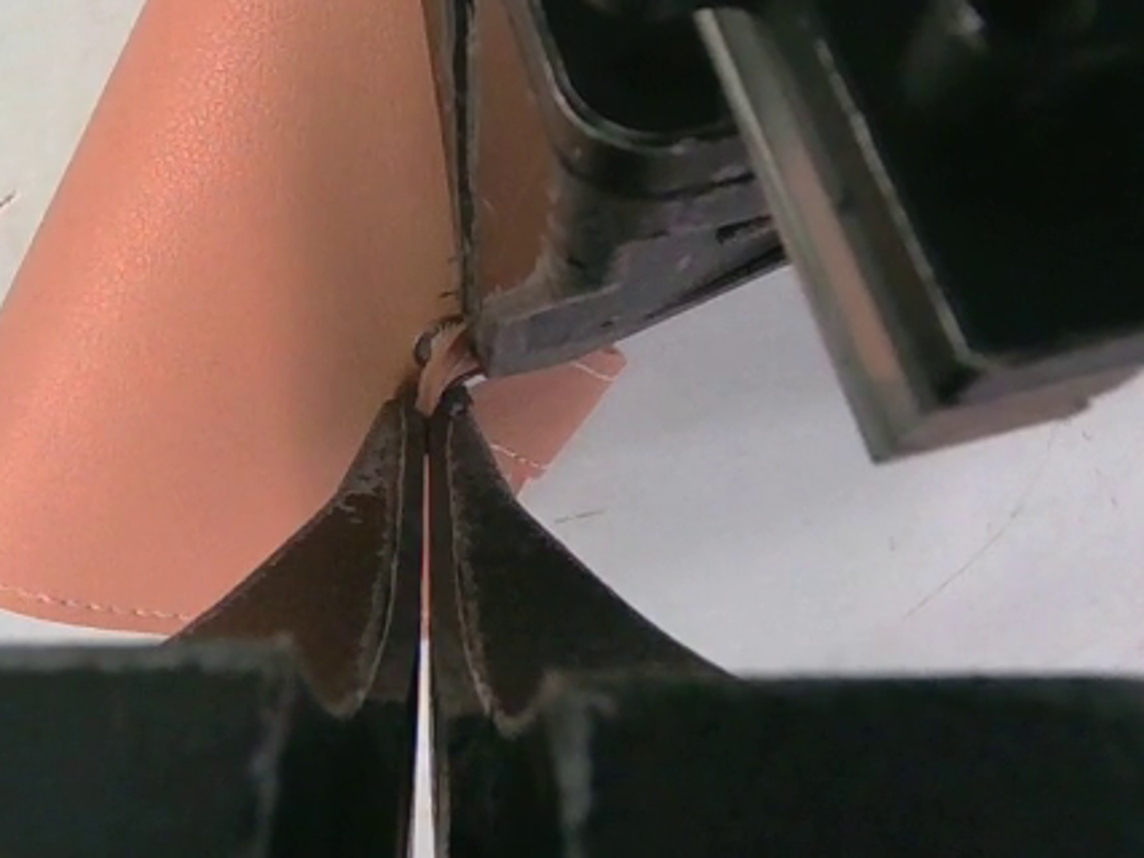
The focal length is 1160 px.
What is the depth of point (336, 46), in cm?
12.6
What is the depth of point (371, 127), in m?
0.132
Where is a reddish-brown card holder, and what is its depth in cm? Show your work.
Location: (204, 250)
Endpoints: (73, 160), (426, 327)
Apparent size = sqrt((426 - 73)**2 + (327 - 160)**2) = 391 px
Real size ~ 4.8 cm
Depth = focal length * real size / apparent size = 1160 * 4.8 / 391 = 14.2 cm
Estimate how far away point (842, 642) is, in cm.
26.6
